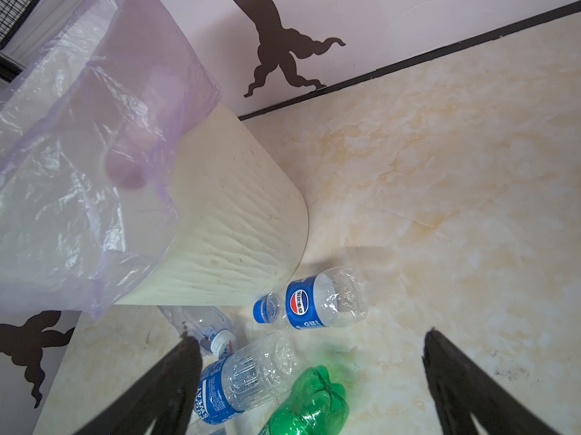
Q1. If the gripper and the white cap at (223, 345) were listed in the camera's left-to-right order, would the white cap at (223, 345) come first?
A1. yes

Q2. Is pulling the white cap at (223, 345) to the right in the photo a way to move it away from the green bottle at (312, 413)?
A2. no

